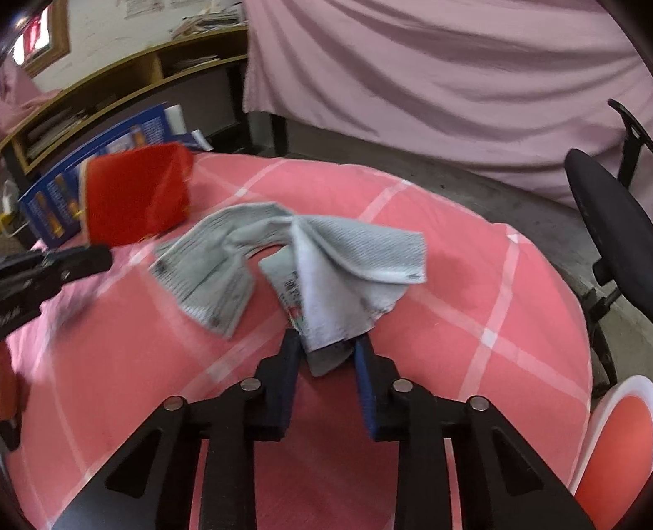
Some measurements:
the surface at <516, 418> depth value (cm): 8.5
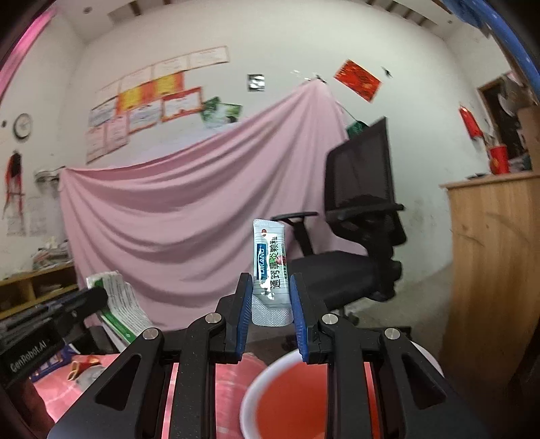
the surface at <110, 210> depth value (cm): 96.9
